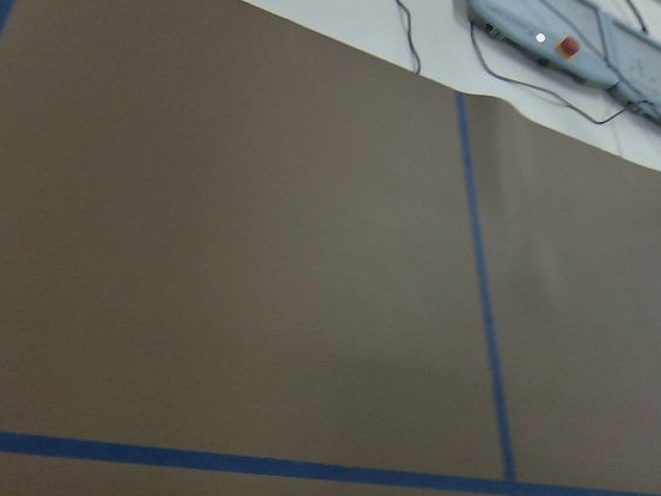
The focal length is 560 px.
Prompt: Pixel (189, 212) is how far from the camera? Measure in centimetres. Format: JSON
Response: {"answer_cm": 39.3}

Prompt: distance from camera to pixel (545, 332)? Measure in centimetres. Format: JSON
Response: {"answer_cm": 49.1}

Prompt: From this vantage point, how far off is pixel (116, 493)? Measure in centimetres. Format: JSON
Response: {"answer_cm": 29.9}

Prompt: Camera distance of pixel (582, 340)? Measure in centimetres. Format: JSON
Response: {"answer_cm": 50.8}

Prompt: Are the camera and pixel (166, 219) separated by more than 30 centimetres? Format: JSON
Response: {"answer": true}

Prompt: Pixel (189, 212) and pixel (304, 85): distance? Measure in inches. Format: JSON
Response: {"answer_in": 6.9}

